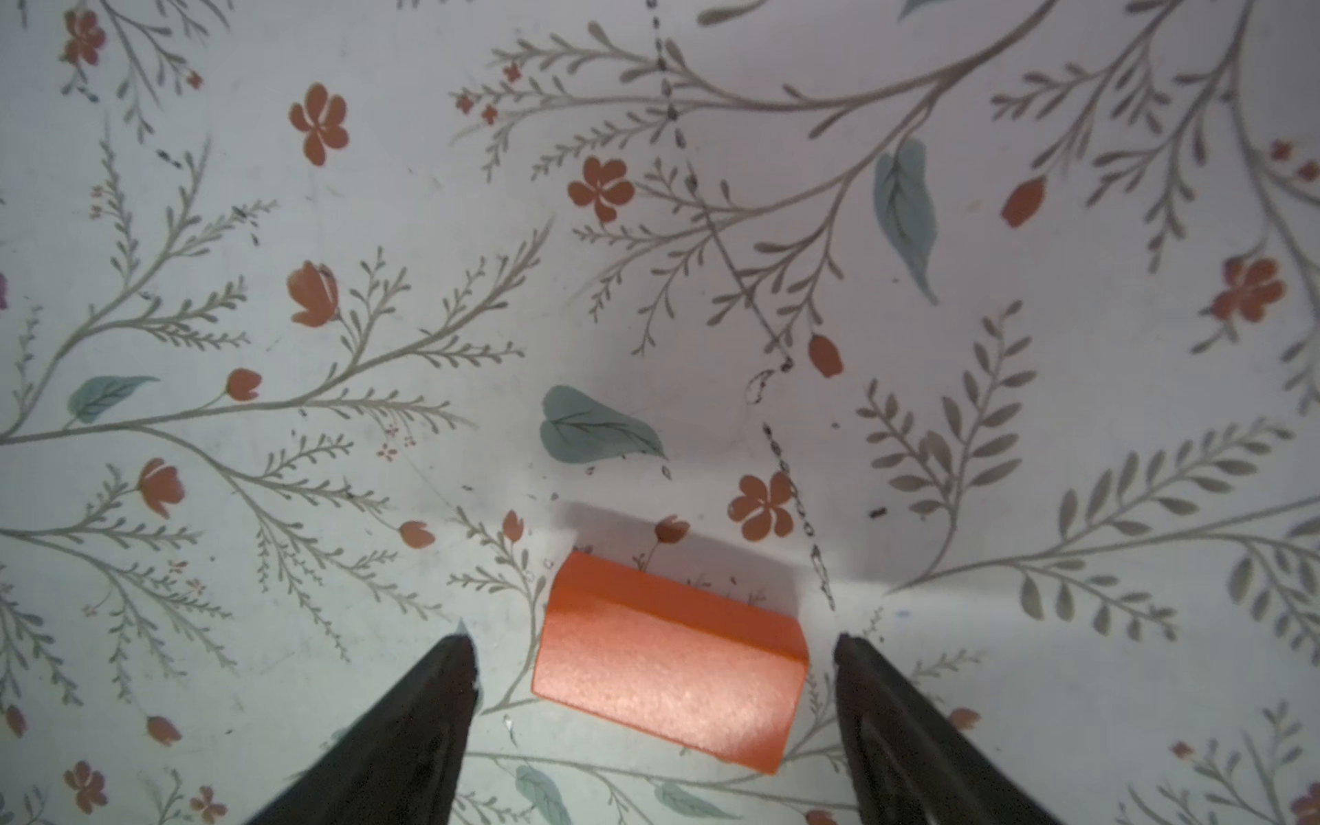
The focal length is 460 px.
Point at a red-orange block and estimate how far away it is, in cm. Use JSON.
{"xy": [667, 679], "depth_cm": 10.6}
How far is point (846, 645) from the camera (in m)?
0.09
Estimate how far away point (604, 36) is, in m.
0.10
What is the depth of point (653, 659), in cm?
10.6
